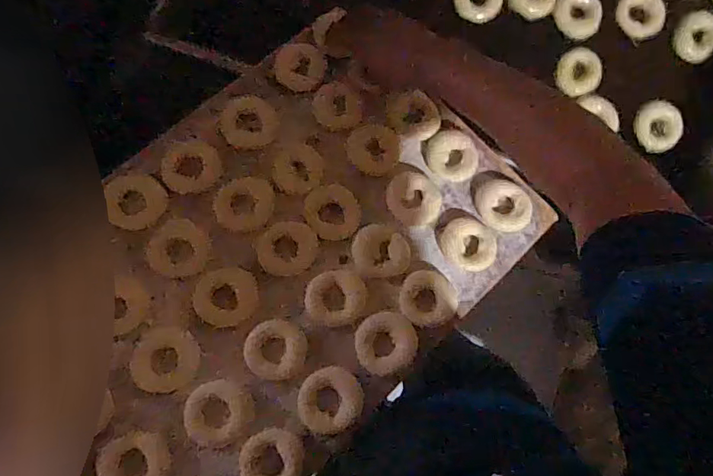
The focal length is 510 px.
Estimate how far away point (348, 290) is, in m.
0.59
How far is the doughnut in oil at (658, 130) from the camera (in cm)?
79.2
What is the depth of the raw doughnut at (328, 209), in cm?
62.4
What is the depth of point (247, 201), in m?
0.61
